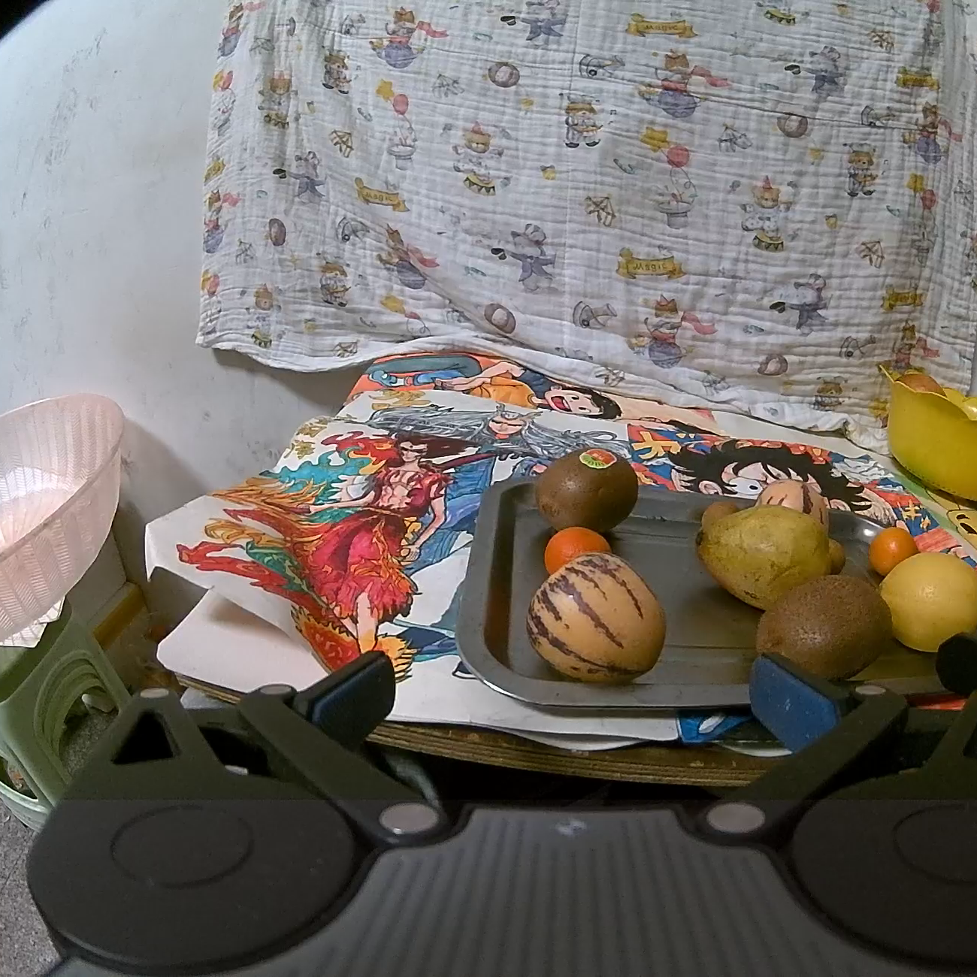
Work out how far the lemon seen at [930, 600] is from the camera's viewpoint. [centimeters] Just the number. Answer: 24.1
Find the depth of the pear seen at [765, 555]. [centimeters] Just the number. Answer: 26.5
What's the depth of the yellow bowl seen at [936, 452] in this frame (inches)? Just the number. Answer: 18.7
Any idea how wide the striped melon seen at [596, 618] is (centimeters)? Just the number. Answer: 5.1
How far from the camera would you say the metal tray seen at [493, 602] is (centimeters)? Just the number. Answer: 24.7
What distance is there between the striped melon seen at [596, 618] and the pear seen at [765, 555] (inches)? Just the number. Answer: 4.4
